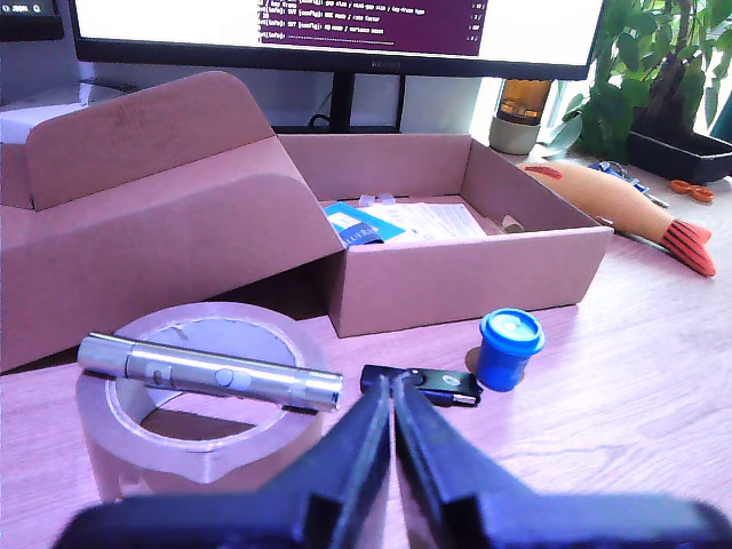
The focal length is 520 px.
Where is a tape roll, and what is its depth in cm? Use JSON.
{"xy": [135, 462], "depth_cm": 19.0}
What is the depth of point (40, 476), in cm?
23.3
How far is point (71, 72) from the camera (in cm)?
50.7
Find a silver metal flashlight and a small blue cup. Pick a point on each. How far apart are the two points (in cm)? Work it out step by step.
Silver metal flashlight: pixel (166, 366), depth ≈ 21.2 cm
Small blue cup: pixel (511, 332), depth ≈ 29.9 cm
Gap in the image plane ≈ 16.4 cm
Depth gap = 29.9 - 21.2 = 8.7 cm
Distance = √(gap in the image plane² + depth gap²) = √(16.4² + 8.7²) = 18.6 cm
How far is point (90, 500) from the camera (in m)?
0.228
